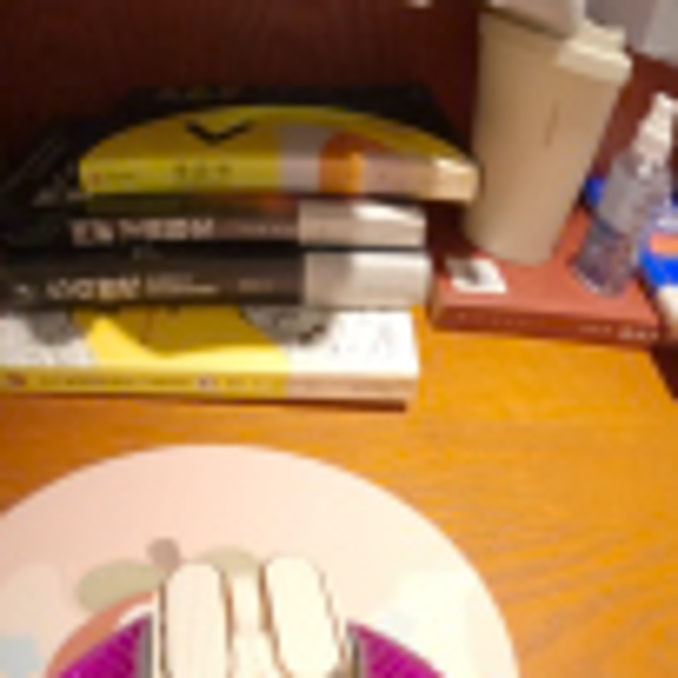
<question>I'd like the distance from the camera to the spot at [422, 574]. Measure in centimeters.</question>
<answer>21.3cm.</answer>
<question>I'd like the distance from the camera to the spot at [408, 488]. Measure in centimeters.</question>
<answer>24.9cm.</answer>
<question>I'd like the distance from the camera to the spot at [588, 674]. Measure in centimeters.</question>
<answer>18.8cm.</answer>
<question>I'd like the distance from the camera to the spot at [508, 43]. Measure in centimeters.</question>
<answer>27.2cm.</answer>
